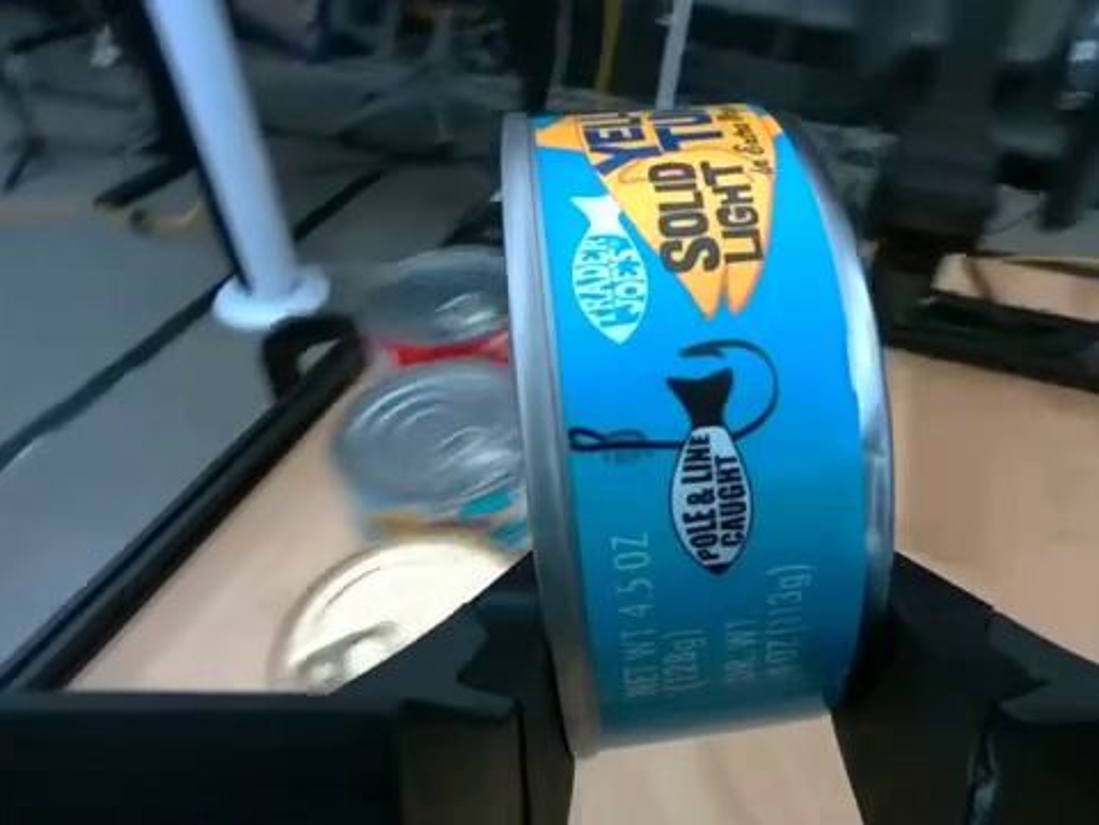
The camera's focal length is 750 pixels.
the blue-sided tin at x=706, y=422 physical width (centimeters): 3.5
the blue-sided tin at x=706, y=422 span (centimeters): 7.0
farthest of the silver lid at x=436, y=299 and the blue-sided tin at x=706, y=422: silver lid
